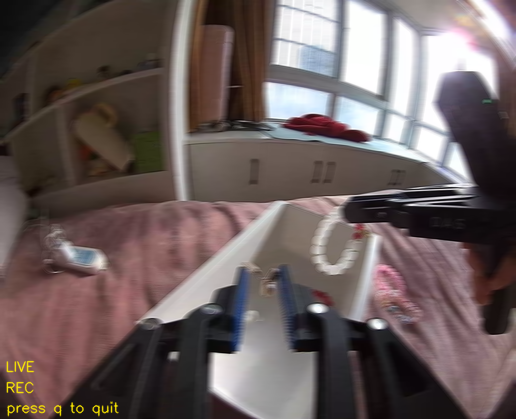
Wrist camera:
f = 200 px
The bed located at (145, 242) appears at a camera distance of 14.1 inches.
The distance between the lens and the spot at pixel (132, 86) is 15.1 inches.
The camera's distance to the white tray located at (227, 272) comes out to 9.7 inches.
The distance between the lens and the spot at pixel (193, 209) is 18.4 inches.
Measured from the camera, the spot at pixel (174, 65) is 14.1 inches away.
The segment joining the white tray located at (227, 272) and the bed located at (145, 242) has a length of 8.9 inches.
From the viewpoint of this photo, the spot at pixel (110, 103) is 15.2 inches away.
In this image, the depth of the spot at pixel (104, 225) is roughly 15.0 inches.
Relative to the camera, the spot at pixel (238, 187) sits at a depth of 38.3 inches.
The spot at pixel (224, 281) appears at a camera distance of 9.6 inches.
